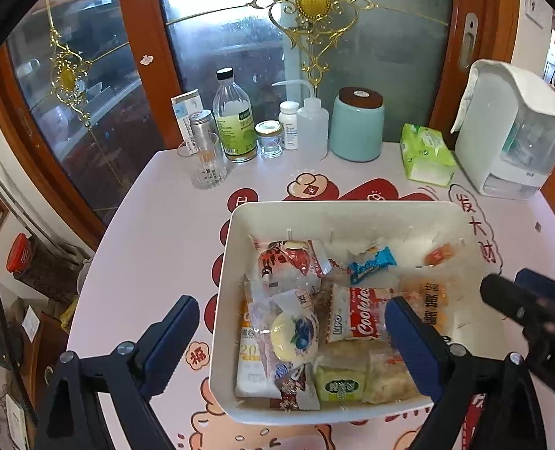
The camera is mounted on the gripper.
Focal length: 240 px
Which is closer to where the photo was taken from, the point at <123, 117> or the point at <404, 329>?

point at <404, 329>

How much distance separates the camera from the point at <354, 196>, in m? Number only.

0.407

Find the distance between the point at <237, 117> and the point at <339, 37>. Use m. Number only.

0.268

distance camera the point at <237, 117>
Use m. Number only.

0.409

